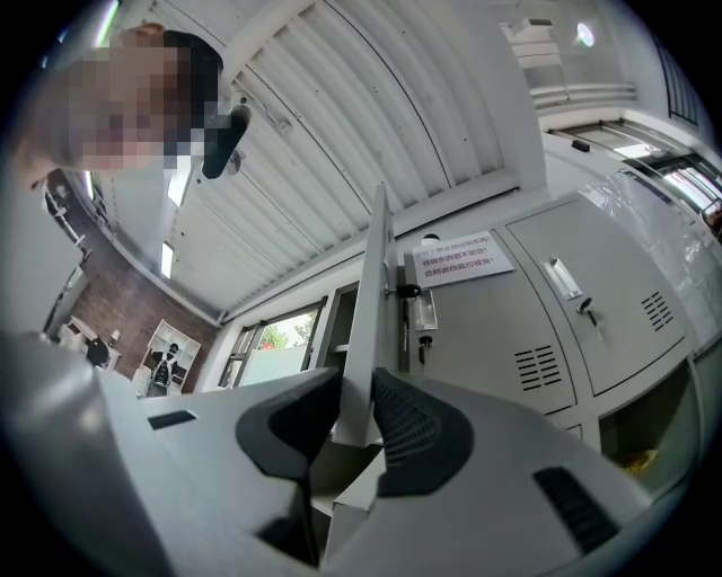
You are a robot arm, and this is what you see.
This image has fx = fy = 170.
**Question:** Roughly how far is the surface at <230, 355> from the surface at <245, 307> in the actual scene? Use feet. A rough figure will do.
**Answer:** Looks like 4 ft.

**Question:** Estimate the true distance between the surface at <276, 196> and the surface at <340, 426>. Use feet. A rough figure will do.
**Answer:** I get 6 ft.

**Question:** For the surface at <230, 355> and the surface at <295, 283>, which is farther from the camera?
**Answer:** The surface at <230, 355> is further away.

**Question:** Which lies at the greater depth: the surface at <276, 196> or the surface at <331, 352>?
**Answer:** Looks like the surface at <276, 196>.

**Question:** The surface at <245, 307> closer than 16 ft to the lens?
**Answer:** yes

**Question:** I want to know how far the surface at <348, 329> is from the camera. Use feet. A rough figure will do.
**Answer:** The surface at <348, 329> sits about 2 ft away.

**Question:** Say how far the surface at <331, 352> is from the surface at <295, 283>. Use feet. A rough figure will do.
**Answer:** 6 ft

